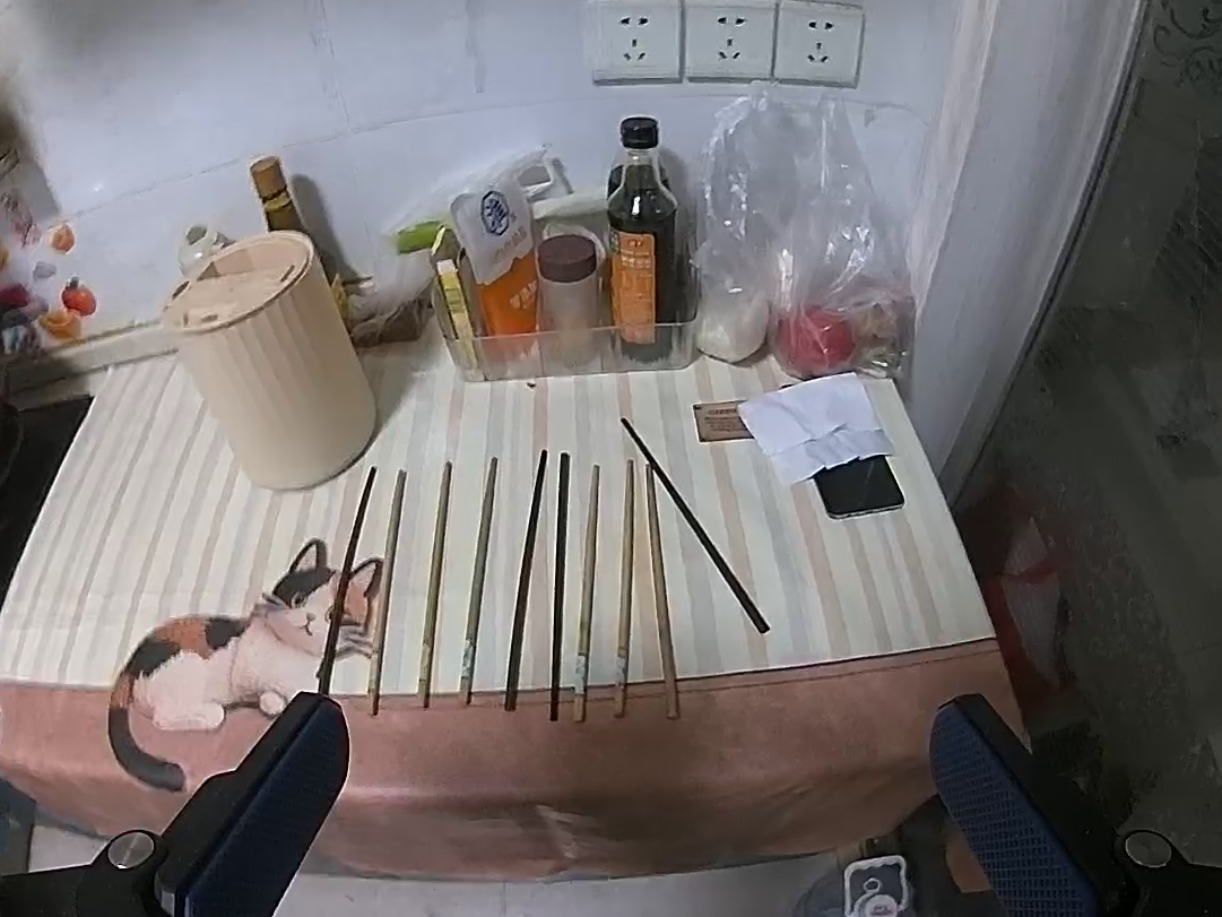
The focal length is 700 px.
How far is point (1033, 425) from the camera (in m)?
0.68
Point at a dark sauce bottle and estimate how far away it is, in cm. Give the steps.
Pixel: (641, 208)
Edge pixels: (610, 240), (679, 237)
Span in the image = sqrt((679 - 610)^2 + (240 - 237)^2) = 69 px
True span: about 6.1 cm
Distance = focal length * true span / span in the image = 700 * 6.1 / 69 = 61.9 cm
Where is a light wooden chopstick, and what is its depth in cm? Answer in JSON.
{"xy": [427, 651], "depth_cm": 49.9}
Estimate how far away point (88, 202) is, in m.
0.57
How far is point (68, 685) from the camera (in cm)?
46.5
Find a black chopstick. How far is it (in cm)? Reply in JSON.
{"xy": [685, 509], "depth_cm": 57.6}
